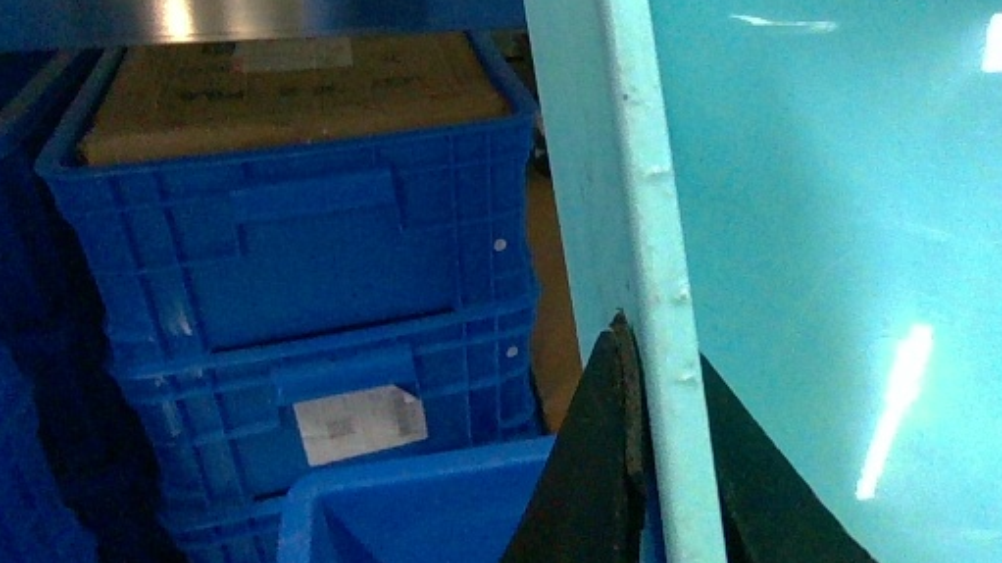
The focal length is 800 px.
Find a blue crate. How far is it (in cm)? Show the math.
Pixel: (281, 244)
Endpoints: (63, 210), (523, 192)
Apparent size = √((523 - 63)² + (210 - 192)²) = 460 px
Physical size ≈ 31.2 cm
Distance = focal length · physical size / apparent size = 800 · 31.2 / 460 = 54.3 cm
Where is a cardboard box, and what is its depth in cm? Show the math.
Pixel: (275, 93)
Endpoints: (98, 109), (482, 67)
Apparent size = √((482 - 98)² + (109 - 67)²) = 386 px
Physical size ≈ 29.3 cm
Distance = focal length · physical size / apparent size = 800 · 29.3 / 386 = 60.7 cm
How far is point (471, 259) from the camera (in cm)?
62.4
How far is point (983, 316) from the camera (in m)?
0.175
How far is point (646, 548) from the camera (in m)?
0.079
